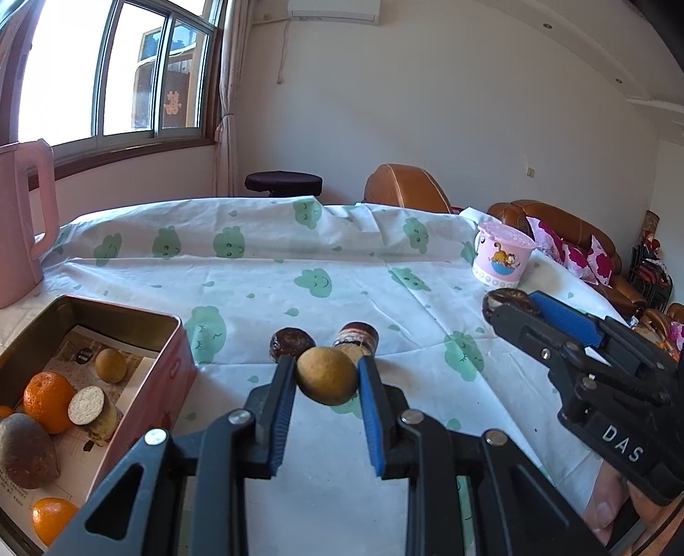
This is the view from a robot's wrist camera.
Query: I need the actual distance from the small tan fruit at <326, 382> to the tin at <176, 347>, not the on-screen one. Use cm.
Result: 11.1 cm.
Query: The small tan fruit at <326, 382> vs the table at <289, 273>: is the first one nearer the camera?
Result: Yes.
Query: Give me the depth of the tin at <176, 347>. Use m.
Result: 0.153 m.
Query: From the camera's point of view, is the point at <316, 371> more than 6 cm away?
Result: Yes.
